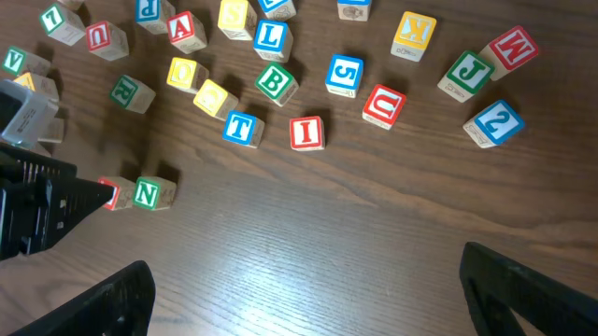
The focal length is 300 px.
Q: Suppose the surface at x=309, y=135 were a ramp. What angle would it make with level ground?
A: 1°
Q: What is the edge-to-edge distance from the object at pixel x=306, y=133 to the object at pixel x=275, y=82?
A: 1.0 inches
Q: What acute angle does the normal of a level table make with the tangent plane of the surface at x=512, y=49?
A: 89°
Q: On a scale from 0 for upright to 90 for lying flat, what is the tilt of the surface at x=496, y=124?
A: 87°
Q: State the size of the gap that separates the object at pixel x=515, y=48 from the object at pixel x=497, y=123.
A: 0.8 inches
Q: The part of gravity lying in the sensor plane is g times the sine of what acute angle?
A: 11°
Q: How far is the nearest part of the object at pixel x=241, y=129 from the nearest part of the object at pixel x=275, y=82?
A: 0.9 inches
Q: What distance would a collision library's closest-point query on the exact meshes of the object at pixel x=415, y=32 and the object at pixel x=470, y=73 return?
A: 1.1 inches
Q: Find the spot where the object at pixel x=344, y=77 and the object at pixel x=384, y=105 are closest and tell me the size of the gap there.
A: 0.5 inches
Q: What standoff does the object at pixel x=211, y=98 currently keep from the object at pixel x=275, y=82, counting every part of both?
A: 1.1 inches
